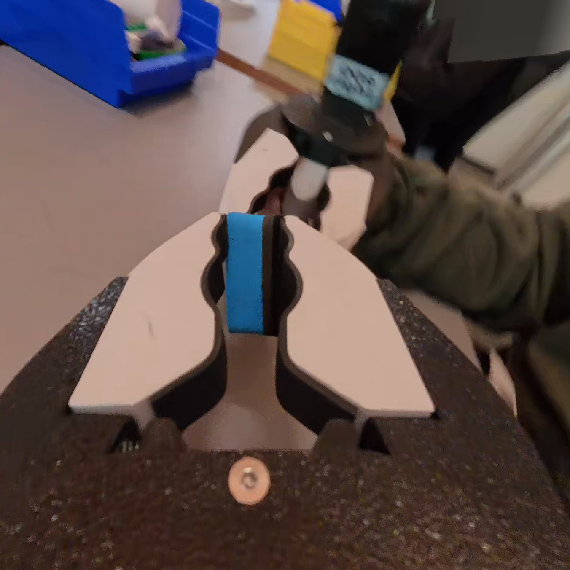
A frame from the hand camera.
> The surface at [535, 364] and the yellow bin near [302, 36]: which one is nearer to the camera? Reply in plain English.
The surface at [535, 364], I think.
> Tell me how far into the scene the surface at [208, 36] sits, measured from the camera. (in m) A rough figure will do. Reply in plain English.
The surface at [208, 36] sits about 0.44 m away.
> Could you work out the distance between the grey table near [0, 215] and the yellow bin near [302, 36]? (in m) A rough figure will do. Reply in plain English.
I get 0.68 m.
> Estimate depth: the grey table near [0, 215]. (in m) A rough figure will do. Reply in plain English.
Around 0.21 m.
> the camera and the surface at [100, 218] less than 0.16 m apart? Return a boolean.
False
